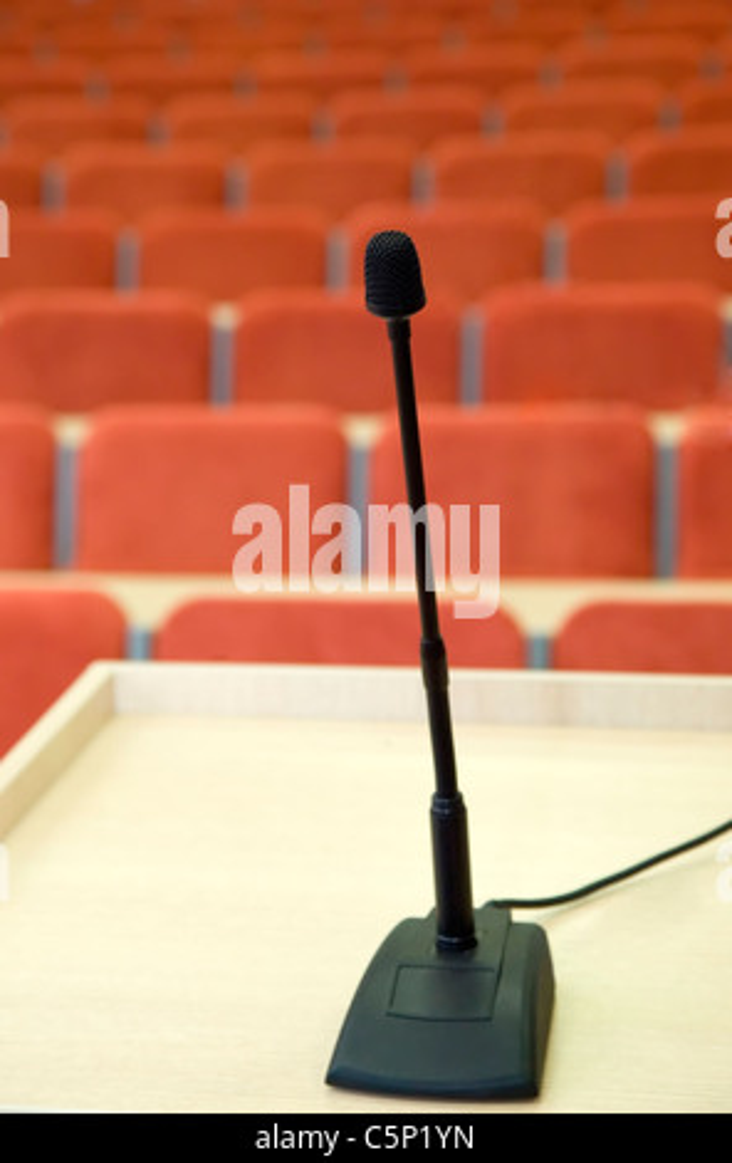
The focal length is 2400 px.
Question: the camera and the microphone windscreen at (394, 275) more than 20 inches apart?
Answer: Yep

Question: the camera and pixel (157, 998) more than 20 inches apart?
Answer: Yep

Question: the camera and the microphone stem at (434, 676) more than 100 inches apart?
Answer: Nope

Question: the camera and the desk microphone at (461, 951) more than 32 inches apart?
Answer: Yep

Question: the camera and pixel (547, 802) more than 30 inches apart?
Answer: Yep

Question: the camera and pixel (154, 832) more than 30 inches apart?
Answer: Yep

